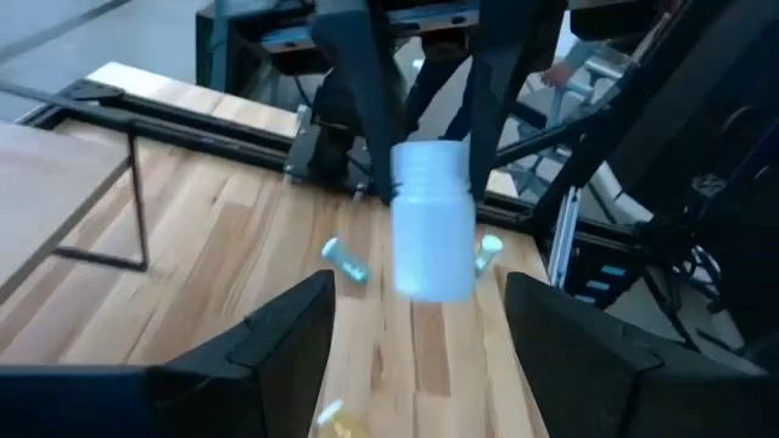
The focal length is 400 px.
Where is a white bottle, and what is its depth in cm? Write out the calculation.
Pixel: (433, 211)
Edges: (433, 141), (433, 301)
Size in the image = 301 - 141 = 160 px
True size ≈ 6.2 cm
Distance = focal length · true size / size in the image = 400 · 6.2 / 160 = 15.5 cm
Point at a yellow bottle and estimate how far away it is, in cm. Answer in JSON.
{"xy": [331, 419], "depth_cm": 34.4}
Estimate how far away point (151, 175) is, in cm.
51.0
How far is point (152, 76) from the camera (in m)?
0.673
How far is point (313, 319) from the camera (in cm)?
8.3
